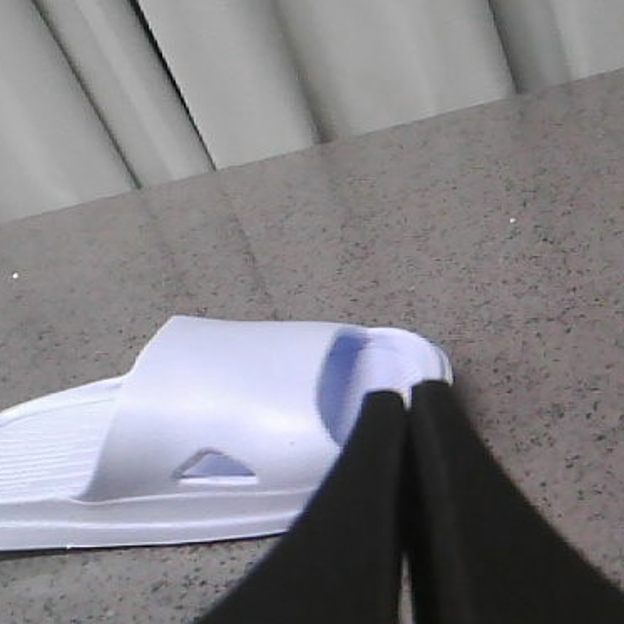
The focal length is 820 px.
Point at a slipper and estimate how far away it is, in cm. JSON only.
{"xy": [211, 442], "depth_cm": 30.2}
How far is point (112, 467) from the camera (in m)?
0.307
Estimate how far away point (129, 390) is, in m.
0.311
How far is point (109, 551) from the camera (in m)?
0.330
